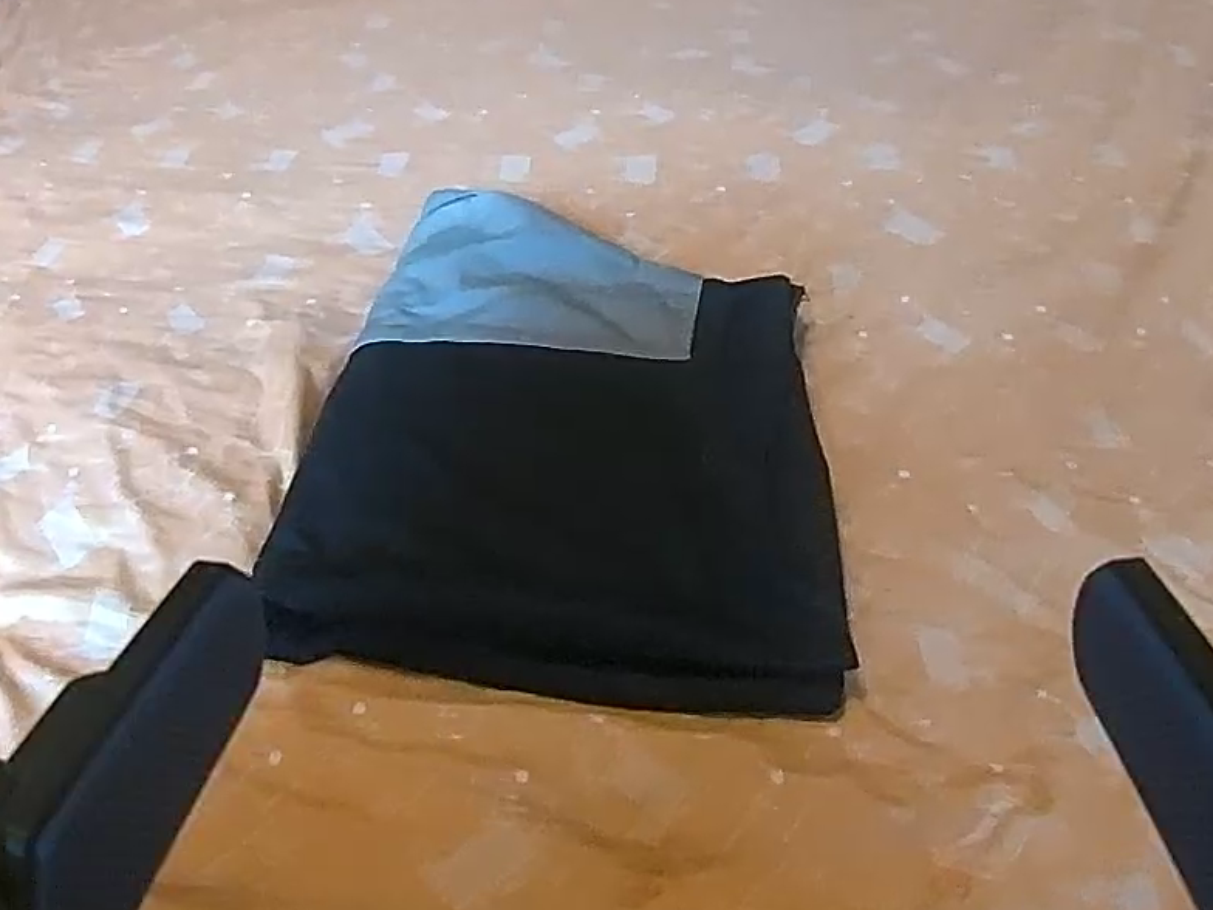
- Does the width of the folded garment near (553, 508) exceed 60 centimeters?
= nope
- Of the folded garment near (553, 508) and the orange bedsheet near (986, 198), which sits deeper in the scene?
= orange bedsheet
